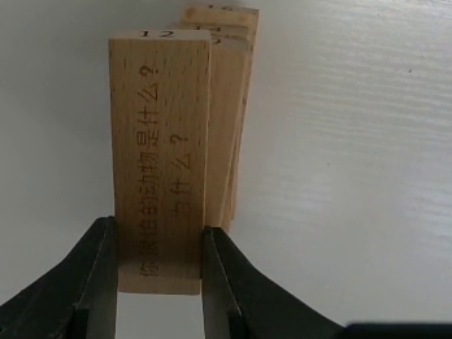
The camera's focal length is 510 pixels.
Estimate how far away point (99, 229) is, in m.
0.13
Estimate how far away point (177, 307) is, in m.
0.24
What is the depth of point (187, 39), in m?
0.12
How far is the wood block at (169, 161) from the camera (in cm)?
13.3
